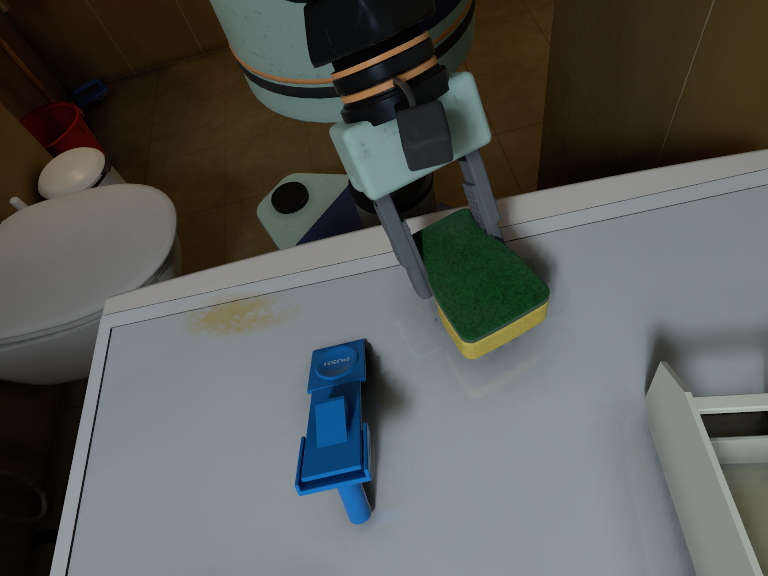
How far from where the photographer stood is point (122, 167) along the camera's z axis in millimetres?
1947

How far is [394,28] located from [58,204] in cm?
117.0

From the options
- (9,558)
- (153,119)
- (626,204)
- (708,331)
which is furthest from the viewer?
(153,119)

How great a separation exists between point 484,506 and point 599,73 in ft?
2.765

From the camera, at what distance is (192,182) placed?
1829 mm

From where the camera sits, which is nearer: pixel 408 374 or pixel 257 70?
pixel 408 374

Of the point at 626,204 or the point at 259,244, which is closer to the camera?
the point at 626,204

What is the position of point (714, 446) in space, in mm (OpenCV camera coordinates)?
(181, 87, 284)

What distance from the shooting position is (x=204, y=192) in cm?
179.0

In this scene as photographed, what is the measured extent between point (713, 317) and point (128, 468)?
0.428m

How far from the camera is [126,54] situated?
221.2 cm

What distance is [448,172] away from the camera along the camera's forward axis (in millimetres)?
1632

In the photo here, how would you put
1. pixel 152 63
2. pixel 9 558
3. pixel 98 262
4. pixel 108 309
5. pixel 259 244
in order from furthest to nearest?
pixel 152 63
pixel 259 244
pixel 9 558
pixel 98 262
pixel 108 309

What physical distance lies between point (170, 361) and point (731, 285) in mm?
427

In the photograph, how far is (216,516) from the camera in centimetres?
34.7

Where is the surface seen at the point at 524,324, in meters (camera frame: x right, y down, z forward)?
(0.091, 0.024, 0.338)

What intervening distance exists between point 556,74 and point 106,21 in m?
1.884

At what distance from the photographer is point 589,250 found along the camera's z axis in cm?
40.4

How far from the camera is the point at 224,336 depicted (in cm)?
42.3

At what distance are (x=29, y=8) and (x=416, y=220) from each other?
232.8 cm

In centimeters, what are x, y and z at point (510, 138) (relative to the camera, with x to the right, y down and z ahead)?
(40.5, -47.9, 166.2)

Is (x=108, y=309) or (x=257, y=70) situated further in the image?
(x=257, y=70)

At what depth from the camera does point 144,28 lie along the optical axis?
213.7 cm
